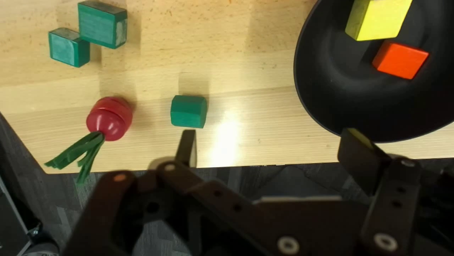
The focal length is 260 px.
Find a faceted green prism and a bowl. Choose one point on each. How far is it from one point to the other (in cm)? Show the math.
Faceted green prism: at (188, 112), depth ≈ 30.8 cm
Bowl: at (354, 113), depth ≈ 28.3 cm
Offset in the image plane ≈ 18.5 cm
Depth offset = 30.8 - 28.3 = 2.5 cm
Distance = √(offset in the image plane² + depth offset²) = √(18.5² + 2.5²) = 18.7 cm
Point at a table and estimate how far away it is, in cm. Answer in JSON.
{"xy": [248, 63], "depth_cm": 30.2}
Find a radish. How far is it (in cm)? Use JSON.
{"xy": [109, 119], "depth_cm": 31.4}
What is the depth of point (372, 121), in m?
0.28
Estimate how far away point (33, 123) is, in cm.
40.2
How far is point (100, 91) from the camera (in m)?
0.35
